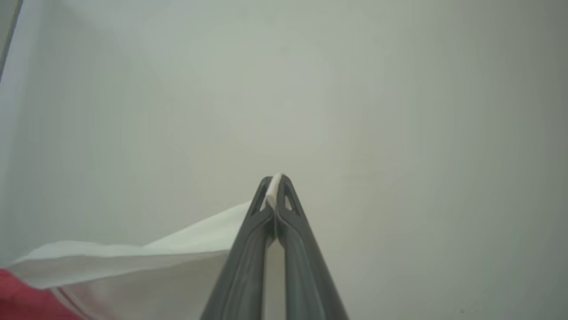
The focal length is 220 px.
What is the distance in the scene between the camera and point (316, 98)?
45.1 centimetres
